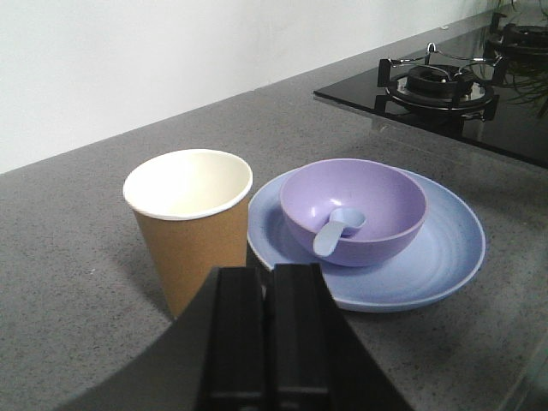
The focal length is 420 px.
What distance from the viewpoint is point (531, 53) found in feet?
3.18

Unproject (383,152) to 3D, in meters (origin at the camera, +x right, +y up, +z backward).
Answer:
(0.165, 0.049, -0.590)

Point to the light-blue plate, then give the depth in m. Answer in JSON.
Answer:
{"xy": [445, 248], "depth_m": 0.403}

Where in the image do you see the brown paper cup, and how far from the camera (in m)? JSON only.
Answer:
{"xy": [190, 226], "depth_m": 0.269}

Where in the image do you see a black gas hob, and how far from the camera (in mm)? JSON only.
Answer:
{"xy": [454, 95], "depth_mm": 662}

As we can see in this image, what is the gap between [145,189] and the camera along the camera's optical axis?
0.32 m

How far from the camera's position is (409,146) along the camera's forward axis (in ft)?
1.98

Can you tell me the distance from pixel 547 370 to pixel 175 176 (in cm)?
30.8

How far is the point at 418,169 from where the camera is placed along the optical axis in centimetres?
54.8

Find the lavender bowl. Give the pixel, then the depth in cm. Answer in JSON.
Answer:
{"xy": [385, 201], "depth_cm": 43.5}

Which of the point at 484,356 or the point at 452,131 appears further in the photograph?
the point at 452,131

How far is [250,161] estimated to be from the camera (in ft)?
1.92

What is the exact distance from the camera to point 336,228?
0.33 metres

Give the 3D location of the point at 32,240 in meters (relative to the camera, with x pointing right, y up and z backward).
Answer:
(-0.248, -0.056, -0.458)

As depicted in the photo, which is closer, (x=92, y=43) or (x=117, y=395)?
(x=117, y=395)

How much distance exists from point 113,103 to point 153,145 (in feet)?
0.31

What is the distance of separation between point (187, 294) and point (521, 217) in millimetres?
364

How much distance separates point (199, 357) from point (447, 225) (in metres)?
0.40

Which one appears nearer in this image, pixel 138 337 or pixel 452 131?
pixel 138 337

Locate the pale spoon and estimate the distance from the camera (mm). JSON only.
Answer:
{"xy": [336, 229], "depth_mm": 332}

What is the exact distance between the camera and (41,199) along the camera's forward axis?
52.5 centimetres

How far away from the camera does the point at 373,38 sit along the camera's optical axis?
1032 millimetres
